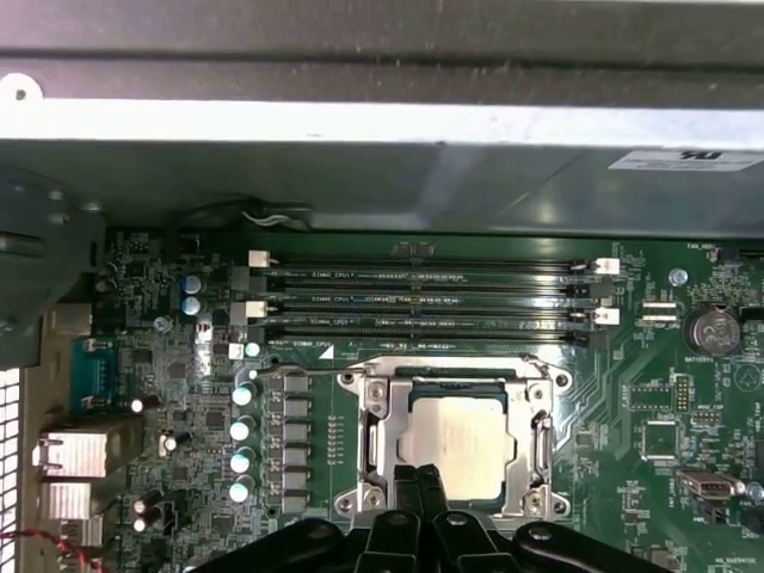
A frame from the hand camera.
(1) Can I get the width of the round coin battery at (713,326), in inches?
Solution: 0.9 inches
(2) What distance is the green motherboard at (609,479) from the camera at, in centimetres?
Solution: 20.8 centimetres
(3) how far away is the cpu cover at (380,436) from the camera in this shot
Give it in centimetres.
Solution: 20.0 centimetres
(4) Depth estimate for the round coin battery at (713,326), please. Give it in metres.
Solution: 0.203 metres
